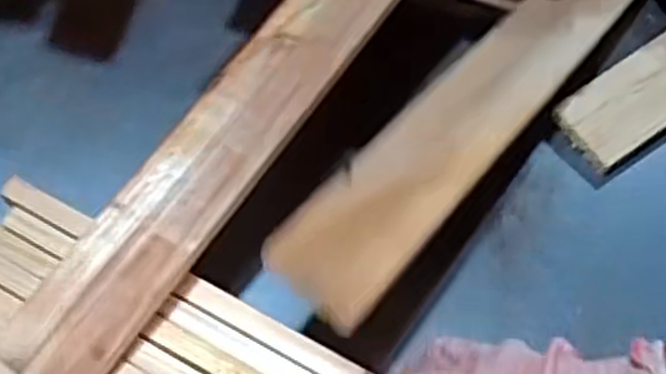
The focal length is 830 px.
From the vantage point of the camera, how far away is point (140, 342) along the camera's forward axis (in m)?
0.480

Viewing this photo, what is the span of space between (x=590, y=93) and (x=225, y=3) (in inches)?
11.82

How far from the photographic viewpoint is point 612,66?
0.626 m

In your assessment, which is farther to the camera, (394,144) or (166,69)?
(166,69)

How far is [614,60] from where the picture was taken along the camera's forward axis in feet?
2.052

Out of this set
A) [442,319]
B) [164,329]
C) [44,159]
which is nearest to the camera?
[164,329]

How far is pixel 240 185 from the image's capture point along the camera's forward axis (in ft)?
1.591

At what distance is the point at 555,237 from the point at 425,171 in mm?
138

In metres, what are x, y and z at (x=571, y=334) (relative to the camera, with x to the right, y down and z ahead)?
(0.156, 0.096, 0.553)

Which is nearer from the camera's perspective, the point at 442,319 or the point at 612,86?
the point at 442,319

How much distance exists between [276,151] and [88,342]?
14.7 cm

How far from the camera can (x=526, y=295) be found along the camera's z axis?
56.2 cm

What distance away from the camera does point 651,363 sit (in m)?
0.423

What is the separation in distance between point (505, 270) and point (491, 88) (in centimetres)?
12.3

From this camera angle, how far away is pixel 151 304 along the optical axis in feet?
1.545

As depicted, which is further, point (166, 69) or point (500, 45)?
point (166, 69)

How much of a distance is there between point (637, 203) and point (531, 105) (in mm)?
113

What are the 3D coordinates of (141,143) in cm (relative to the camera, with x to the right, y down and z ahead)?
(-14.2, -3.3, 61.8)

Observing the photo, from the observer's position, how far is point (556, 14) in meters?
0.606

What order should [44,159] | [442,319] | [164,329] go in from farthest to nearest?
[44,159] → [442,319] → [164,329]

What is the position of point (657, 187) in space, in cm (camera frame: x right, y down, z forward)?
(23.4, 0.0, 60.2)

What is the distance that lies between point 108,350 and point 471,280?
0.240 m

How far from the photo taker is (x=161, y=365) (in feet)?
1.561
